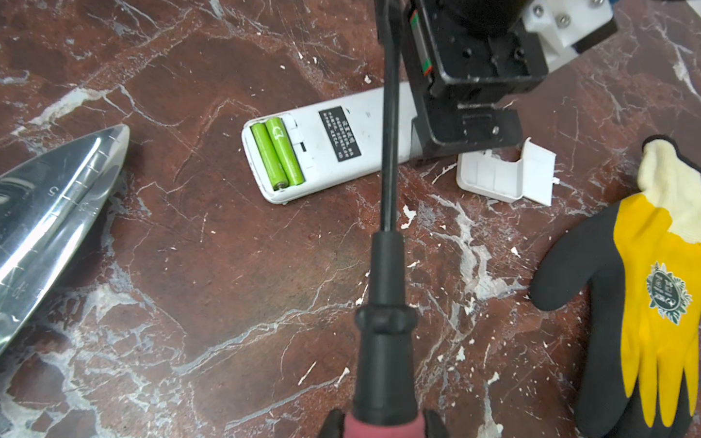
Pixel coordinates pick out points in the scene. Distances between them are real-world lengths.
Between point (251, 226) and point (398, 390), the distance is seventeen centimetres.
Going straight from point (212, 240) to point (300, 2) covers nineteen centimetres.
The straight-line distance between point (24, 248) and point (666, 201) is forty-two centimetres.
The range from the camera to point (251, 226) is twenty-two centimetres.
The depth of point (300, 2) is twenty-eight centimetres.
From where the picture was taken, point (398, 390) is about seven centimetres away.
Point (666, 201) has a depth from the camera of twenty-four centimetres.
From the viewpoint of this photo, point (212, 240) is twenty-one centimetres away.
